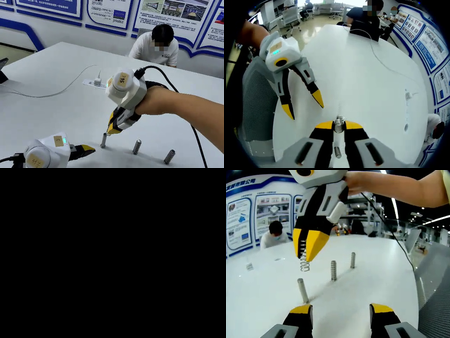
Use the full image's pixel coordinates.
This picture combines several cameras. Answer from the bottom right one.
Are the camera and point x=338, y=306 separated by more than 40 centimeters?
no
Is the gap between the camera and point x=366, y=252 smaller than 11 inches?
no
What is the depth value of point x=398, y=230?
~392.4 centimeters
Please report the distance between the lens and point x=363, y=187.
~14.8 centimeters
